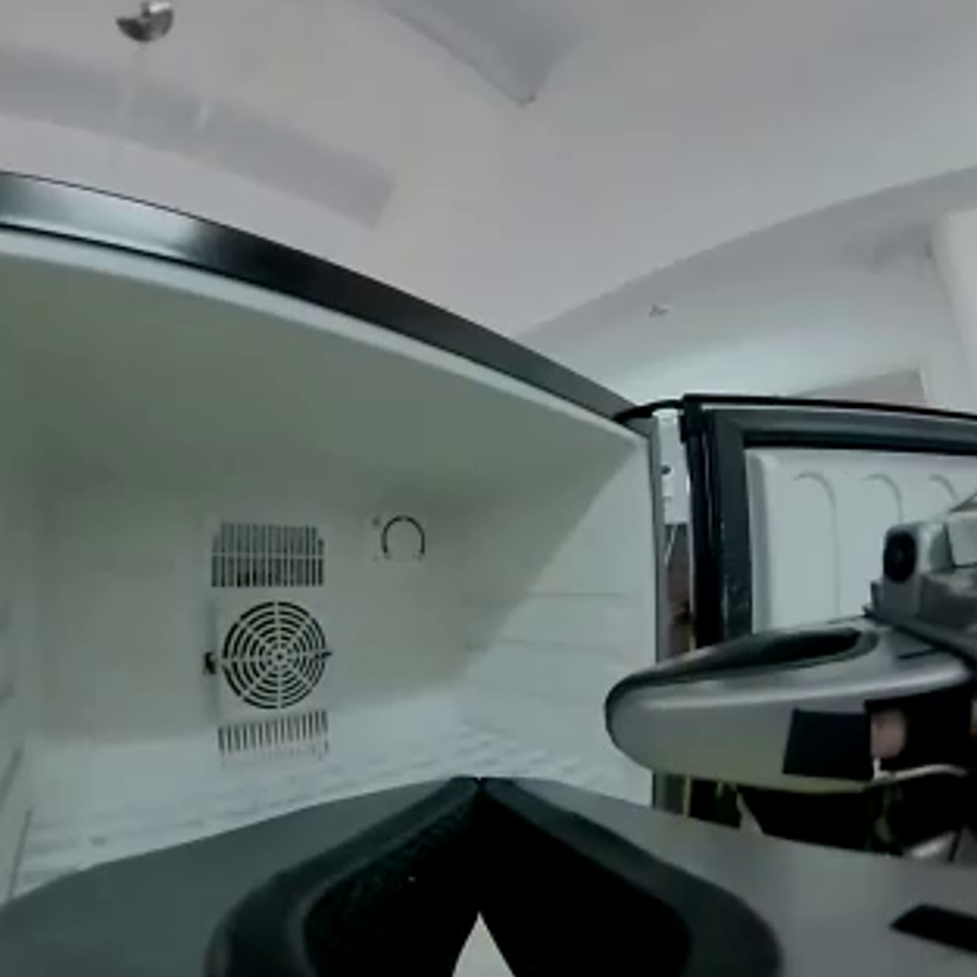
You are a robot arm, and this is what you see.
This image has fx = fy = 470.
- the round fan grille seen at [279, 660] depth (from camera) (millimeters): 345
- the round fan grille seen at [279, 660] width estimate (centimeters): 8.7
